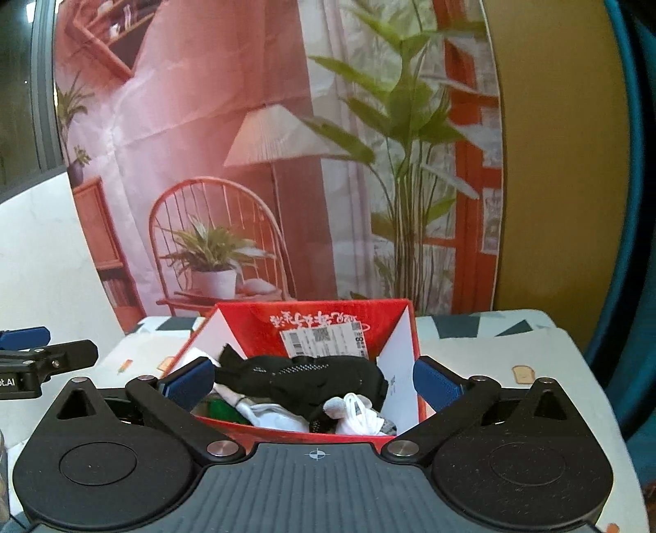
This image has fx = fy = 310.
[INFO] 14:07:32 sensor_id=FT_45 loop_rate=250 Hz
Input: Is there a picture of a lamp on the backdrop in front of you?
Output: Yes, there is.
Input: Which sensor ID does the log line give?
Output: FT_45
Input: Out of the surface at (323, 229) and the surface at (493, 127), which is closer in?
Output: the surface at (493, 127)
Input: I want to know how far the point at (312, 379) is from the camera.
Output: 0.361 m
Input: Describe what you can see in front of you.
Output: An open red and white box holding black, white and other fabric-like items sits on a pale table, just beyond a dark gripper with blue pads. Behind it is a backdrop printed with a pinkish room, showing a chair, a lamp and tall green plants. A tan panel and blue fabric are on the right, and part of another gripper-like device is at the left edge.
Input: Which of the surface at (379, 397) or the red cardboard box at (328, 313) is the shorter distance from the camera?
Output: the surface at (379, 397)
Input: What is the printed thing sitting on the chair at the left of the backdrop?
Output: It is a leafy potted plant in a white pot.
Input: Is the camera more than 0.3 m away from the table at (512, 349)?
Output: yes
